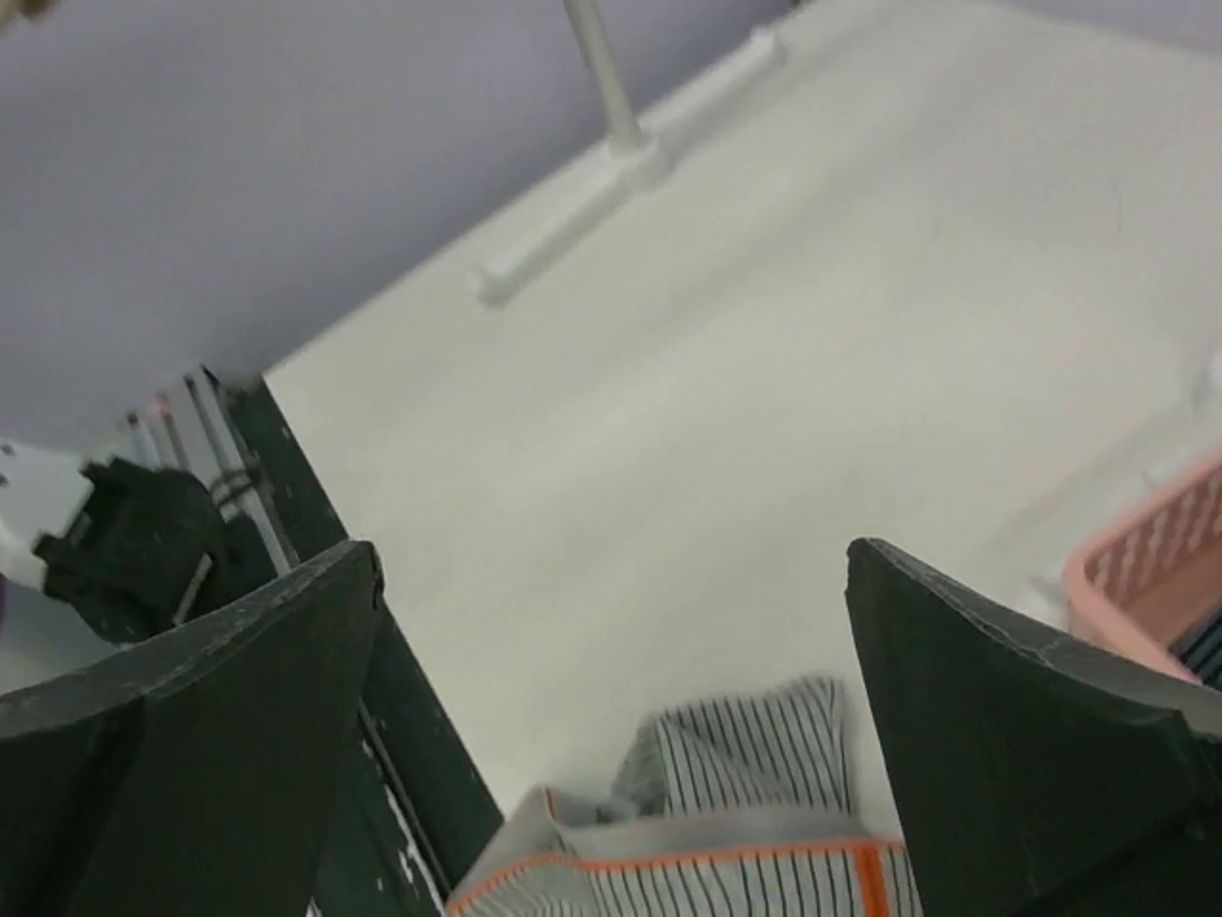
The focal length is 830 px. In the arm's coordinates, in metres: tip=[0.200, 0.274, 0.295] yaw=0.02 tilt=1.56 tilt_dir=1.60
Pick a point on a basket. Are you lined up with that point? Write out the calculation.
Basket: at (1165, 564)
Going straight down, the gripper lands at: (778, 839)
Offset right in the image: about 0.182 m
Offset up in the image: about 0.116 m
Image right, in the arm's axes = (cos(yaw), sin(yaw)) = (cos(0.02), sin(0.02)) = (1.000, 0.020)
Image up, in the arm's axes = (-sin(yaw), cos(yaw)) = (-0.020, 1.000)
Move = offset right * image right + offset up * image up = 0.182 * (1.000, 0.020) + 0.116 * (-0.020, 1.000) = (0.180, 0.120) m
New position = tip + move = (0.200, 0.274) + (0.180, 0.120) = (0.380, 0.394) m
Length of the move = sqrt(0.180^2 + 0.120^2) = 0.216 m
Lined up (within 0.02 m)? 0.216 >= 0.02, so no
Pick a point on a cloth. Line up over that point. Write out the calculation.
Cloth: at (720, 835)
Going straight down, the gripper lands at: (778, 839)
Offset right in the image: about -0.023 m
Offset up in the image: about 0.004 m
Image right, in the arm's axes = (cos(yaw), sin(yaw)) = (cos(0.02), sin(0.02)) = (1.000, 0.020)
Image up, in the arm's axes = (-sin(yaw), cos(yaw)) = (-0.020, 1.000)
Move = offset right * image right + offset up * image up = -0.023 * (1.000, 0.020) + 0.004 * (-0.020, 1.000) = (-0.023, 0.004) m
New position = tip + move = (0.200, 0.274) + (-0.023, 0.004) = (0.177, 0.278) m
Length of the move = sqrt((-0.023)^2 + 0.004^2) = 0.023 m
Lined up before moving (within 0.02 m)? 0.023 >= 0.02, so no
